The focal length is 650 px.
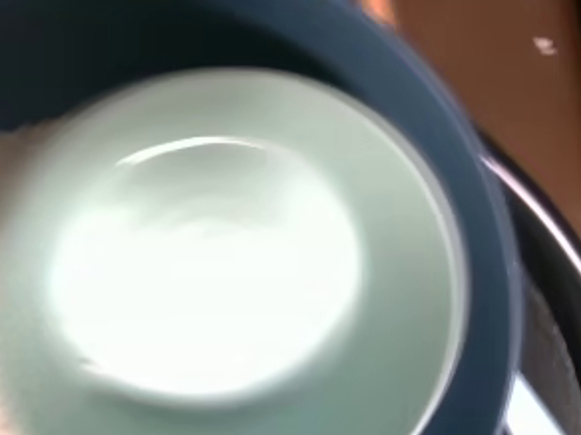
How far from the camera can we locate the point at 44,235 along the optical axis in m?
0.185

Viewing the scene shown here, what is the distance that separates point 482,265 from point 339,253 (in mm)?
43

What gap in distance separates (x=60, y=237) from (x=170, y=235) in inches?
1.21

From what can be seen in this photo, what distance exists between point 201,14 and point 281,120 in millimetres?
34

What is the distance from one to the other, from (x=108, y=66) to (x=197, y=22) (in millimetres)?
29

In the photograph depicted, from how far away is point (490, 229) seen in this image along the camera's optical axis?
0.171 m

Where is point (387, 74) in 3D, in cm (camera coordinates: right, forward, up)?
(2.4, 16.3, 3.6)

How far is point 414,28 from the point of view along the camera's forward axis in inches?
9.00

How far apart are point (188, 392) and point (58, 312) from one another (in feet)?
0.148

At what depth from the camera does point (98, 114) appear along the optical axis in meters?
0.182

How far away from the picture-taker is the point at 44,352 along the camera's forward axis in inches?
7.43

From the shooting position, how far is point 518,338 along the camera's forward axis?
17.4 centimetres

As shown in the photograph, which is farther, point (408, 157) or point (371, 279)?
point (371, 279)

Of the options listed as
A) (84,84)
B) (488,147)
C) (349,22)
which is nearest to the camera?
(349,22)

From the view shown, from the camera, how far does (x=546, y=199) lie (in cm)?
22.5

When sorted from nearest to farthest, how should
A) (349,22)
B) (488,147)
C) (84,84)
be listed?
(349,22) → (84,84) → (488,147)

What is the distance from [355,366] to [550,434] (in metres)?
0.103

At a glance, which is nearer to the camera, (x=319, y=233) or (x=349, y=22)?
(x=349, y=22)

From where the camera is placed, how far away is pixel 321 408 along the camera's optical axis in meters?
0.190

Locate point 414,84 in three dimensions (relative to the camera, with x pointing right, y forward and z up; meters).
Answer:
(0.031, 0.162, 0.033)

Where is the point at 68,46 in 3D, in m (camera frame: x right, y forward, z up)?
(-0.058, 0.172, 0.044)

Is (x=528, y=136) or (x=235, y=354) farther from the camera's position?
(x=528, y=136)

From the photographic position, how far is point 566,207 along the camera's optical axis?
9.76 inches
